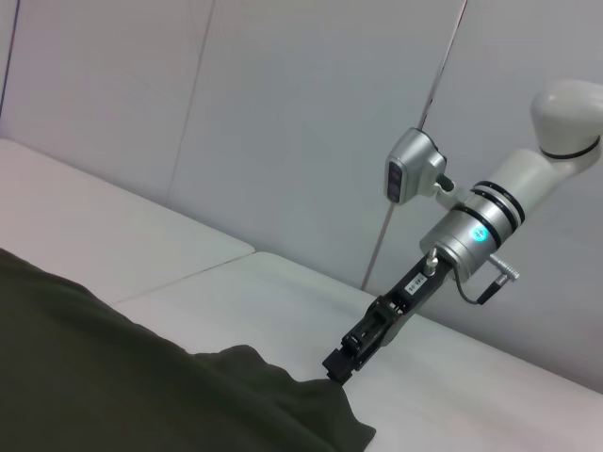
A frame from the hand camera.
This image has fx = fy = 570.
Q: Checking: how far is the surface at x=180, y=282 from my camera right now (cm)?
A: 69 cm
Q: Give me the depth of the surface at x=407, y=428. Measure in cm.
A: 52 cm
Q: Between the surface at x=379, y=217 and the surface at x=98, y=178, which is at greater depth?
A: the surface at x=98, y=178
